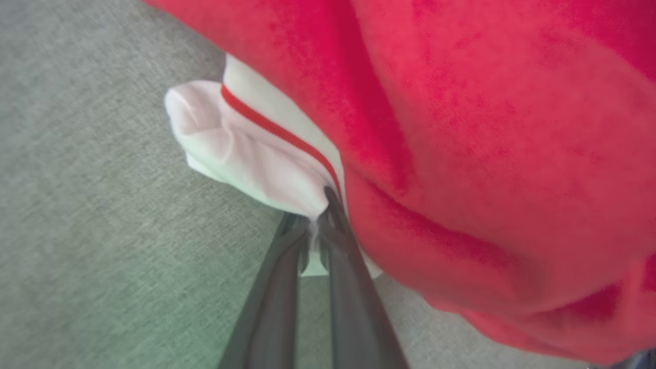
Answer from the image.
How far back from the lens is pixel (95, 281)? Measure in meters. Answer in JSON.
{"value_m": 0.079}
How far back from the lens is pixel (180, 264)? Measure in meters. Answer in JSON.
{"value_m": 0.082}
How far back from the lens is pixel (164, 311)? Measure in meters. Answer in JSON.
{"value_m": 0.082}
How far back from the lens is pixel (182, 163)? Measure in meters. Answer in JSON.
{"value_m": 0.082}
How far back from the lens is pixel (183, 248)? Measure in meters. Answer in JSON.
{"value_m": 0.082}
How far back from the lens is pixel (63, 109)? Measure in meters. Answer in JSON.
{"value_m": 0.077}
